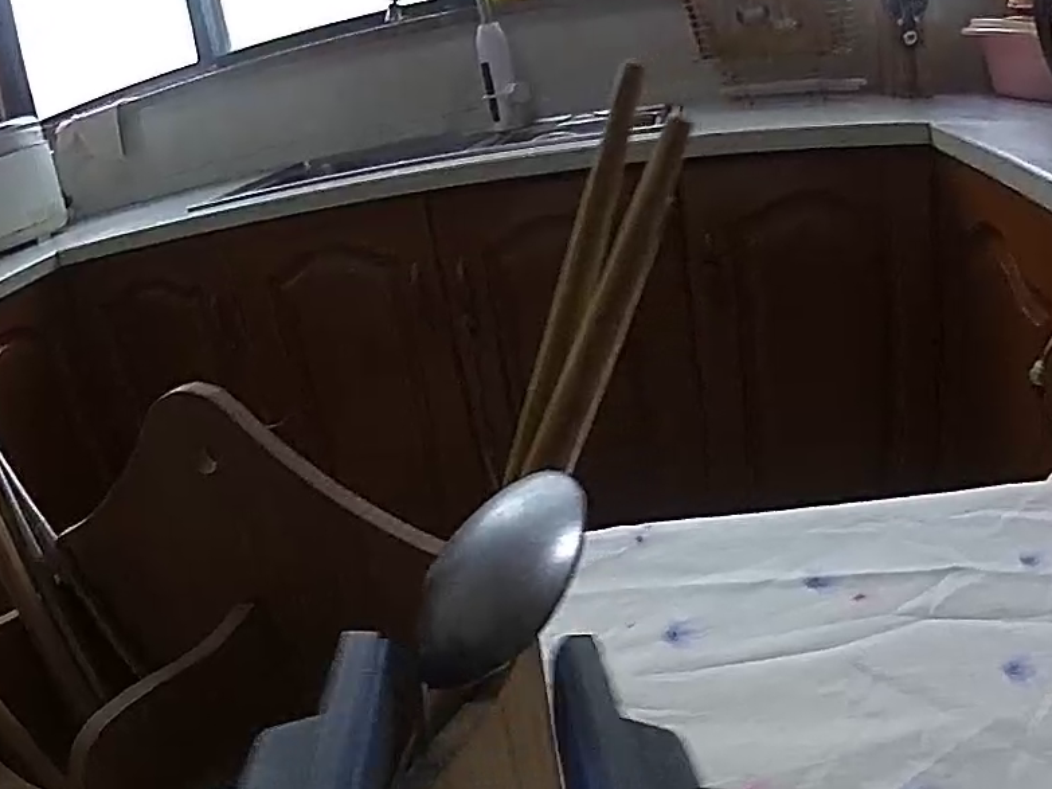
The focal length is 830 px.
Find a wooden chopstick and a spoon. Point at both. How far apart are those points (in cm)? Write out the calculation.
Wooden chopstick: pixel (594, 233), depth: about 12.2 cm
Spoon: pixel (505, 566), depth: about 10.9 cm
Gap across the image: about 5.0 cm
Depth gap = 12.2 - 10.9 = 1.3 cm
Straight-line distance = sqrt(gap across the image^2 + depth gap^2) = sqrt(5.0^2 + 1.3^2) = 5.2 cm
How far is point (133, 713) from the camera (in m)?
0.155
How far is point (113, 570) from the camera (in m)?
0.206
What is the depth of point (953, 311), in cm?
93.1
